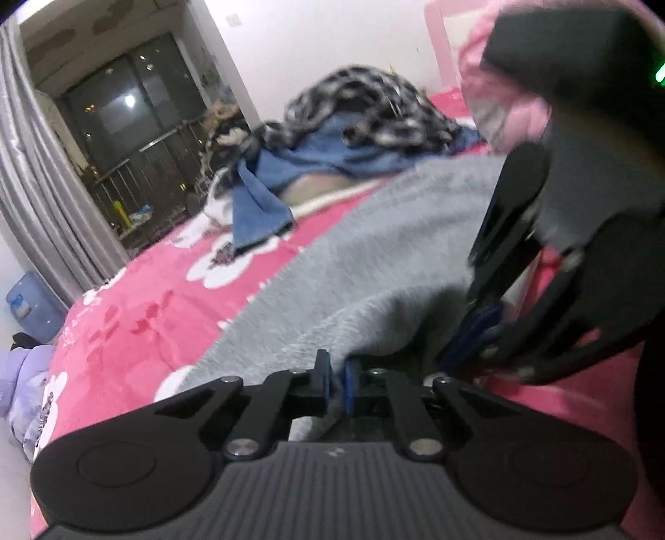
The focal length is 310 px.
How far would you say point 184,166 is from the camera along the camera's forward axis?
281.9 cm

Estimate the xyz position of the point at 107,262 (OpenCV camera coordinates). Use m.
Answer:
(-1.395, -0.108, 1.480)

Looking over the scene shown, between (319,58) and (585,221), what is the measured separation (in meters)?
1.94

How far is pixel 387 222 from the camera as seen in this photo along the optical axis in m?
0.32

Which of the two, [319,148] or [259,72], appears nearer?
[319,148]

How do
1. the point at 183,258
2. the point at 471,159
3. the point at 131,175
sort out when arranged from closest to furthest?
the point at 471,159 → the point at 183,258 → the point at 131,175

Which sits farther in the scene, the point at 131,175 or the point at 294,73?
the point at 131,175

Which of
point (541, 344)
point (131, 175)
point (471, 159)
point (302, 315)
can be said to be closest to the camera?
point (541, 344)

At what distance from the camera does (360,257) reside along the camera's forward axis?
0.956 ft

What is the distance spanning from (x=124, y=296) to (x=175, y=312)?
0.31 m

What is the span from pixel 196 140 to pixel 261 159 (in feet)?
9.29

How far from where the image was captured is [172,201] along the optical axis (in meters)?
2.85

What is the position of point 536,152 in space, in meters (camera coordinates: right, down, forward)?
(0.103, -0.066, 0.123)

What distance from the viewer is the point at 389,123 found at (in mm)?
538

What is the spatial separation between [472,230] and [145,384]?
0.41 metres

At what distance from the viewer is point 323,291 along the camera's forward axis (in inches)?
10.83

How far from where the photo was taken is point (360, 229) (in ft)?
1.06

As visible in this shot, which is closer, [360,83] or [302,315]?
[302,315]

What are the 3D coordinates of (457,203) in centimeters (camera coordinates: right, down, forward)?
(13.2, -8.4, 30.9)

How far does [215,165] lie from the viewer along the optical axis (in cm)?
213.7

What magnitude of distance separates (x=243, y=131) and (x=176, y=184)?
131.6cm

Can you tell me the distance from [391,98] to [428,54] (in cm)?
123.8

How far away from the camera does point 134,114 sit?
2.44 meters
